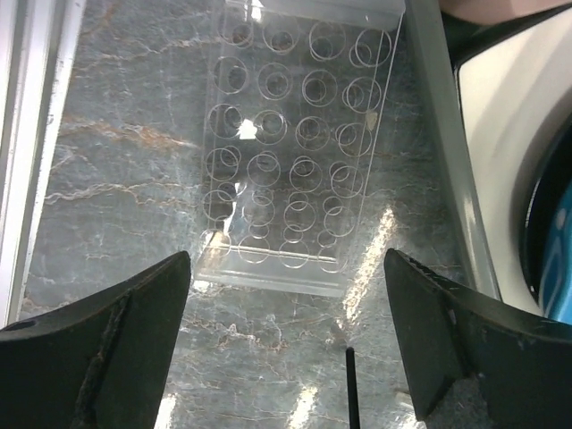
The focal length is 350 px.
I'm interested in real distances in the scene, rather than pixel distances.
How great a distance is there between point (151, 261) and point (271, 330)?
0.276 feet

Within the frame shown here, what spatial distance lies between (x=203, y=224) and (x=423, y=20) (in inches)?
5.66

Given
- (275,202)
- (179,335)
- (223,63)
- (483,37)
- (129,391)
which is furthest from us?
(179,335)

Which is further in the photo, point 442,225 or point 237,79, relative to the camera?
point 442,225

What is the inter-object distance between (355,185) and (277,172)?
1.70 inches

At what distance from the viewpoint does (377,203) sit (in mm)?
196

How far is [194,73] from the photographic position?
175 mm

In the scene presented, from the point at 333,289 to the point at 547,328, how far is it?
14.6 cm

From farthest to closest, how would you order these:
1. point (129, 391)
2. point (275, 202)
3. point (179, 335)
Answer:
1. point (179, 335)
2. point (275, 202)
3. point (129, 391)

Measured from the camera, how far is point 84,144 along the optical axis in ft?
0.61

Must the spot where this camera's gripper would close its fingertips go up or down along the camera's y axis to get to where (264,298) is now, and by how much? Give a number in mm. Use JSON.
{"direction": "down", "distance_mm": 32}

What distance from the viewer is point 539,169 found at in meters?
0.15

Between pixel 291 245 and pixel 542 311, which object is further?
pixel 291 245

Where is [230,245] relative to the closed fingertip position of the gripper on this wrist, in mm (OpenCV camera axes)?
(-33, -2, 53)

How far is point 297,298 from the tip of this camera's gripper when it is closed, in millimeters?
72

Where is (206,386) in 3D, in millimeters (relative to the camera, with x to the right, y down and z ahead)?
(-56, 114, 232)

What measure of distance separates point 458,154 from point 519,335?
0.254 feet

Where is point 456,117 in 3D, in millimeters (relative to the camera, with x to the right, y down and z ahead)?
(57, -34, 120)

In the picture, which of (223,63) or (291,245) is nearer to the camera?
(223,63)

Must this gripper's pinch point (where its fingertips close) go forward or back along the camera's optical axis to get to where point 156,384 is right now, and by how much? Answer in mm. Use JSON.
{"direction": "back", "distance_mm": 38}

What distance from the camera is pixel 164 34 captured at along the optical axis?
0.557 feet

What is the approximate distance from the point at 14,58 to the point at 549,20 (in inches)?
9.88

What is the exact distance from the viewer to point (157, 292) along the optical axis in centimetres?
11.2

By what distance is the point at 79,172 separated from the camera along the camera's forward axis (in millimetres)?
189

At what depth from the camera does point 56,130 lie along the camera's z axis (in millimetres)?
183

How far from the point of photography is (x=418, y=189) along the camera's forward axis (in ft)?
0.64

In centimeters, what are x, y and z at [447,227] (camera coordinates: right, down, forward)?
(9.0, 0.7, 20.1)
